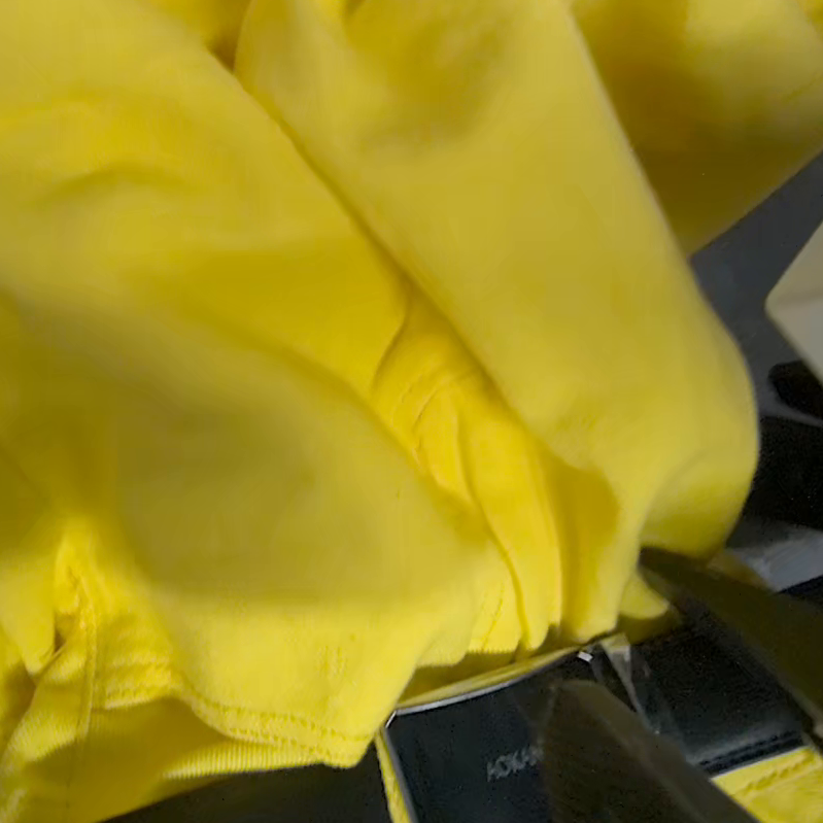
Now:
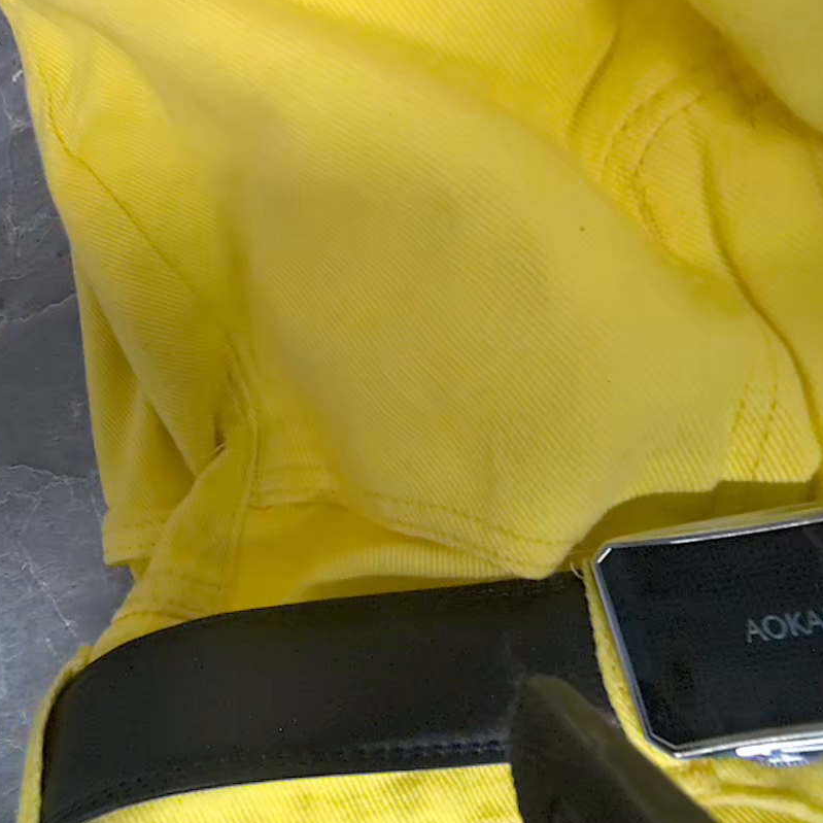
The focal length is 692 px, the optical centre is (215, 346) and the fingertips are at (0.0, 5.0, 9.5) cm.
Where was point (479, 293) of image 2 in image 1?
[315, 533]
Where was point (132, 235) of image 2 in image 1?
out of view
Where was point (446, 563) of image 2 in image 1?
[278, 760]
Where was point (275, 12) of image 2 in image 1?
[168, 300]
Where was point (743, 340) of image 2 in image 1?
[483, 556]
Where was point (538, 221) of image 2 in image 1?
[367, 486]
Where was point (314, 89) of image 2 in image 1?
[196, 366]
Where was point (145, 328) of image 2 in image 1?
out of view
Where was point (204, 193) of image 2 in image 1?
[67, 416]
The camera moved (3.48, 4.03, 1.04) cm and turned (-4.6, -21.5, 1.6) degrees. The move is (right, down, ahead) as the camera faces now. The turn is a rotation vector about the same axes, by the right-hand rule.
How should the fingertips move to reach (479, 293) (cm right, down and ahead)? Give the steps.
Same point in image 1: (315, 533)
Lens distortion: small, but non-square pixels can throw off triangulation
Depth ≈ 15.0 cm
Right of the camera = (x - centre x) × depth / focal length = (479 - 215) × 15.0 / 692 = 5.7 cm
Down from the camera = (y - centre y) × depth / focal length = (293 - 346) × 15.0 / 692 = -1.1 cm
Offset = (right, down, depth) - fingertips = (5.7, -1.1, 15.0) - (0.0, 5.0, 9.5) = (5.7, -6.1, 5.5) cm
Between the fingers? no
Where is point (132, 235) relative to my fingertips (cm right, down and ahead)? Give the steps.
Same point in image 1: out of view, so can't triangulate
Depth ≈ 19.3 cm
Right of the camera ≈ -2.3 cm
Down from the camera ≈ -2.9 cm
Offset = (right, down, depth) - fingertips = (-2.3, -2.9, 19.3) - (0.0, 5.0, 9.5) = (-2.3, -7.9, 9.8) cm
Between the fingers? no
